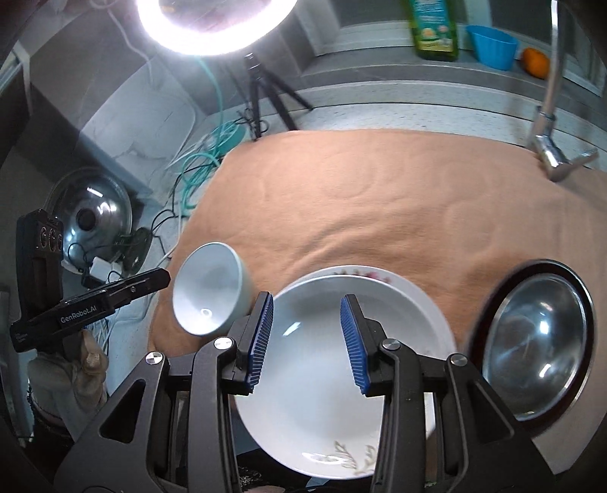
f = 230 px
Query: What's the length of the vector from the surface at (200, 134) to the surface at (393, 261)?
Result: It's about 65.1cm.
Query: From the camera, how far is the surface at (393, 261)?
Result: About 22.8cm from the camera.
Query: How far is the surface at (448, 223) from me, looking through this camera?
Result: Roughly 21.9cm from the viewpoint.
